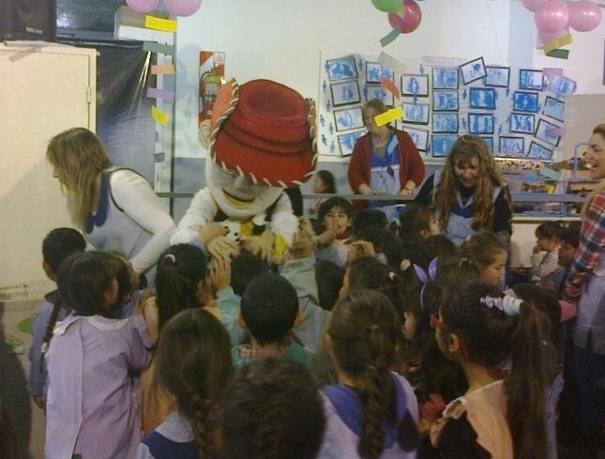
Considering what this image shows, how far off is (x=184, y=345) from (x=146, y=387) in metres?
0.65

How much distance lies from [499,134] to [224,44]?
258cm

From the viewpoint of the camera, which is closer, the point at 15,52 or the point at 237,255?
the point at 237,255

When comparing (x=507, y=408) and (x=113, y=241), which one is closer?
(x=507, y=408)

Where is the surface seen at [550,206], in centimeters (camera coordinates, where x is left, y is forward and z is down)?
(-164, 529, -15)

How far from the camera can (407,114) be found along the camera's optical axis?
6958 mm

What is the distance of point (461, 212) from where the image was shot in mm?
3470

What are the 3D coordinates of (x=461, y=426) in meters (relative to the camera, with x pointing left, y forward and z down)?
(-0.37, 1.85, 0.46)

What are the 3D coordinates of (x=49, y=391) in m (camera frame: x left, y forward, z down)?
(0.75, 2.37, 0.48)

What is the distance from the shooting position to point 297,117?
2.66 metres

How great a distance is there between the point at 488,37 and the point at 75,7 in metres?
3.55

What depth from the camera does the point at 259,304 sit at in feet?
6.93

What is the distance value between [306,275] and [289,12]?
432 centimetres

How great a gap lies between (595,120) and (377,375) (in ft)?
14.4

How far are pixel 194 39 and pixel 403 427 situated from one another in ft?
16.9

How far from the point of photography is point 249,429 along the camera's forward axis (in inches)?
46.3

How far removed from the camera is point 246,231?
109 inches

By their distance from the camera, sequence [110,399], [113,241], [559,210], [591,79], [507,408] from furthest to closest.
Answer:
1. [591,79]
2. [559,210]
3. [113,241]
4. [110,399]
5. [507,408]

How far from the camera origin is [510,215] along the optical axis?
3.47 m

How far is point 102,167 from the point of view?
2.88 meters

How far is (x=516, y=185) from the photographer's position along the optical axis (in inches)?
233

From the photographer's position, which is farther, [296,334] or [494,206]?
[494,206]

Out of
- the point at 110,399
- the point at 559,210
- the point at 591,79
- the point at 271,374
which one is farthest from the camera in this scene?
the point at 591,79
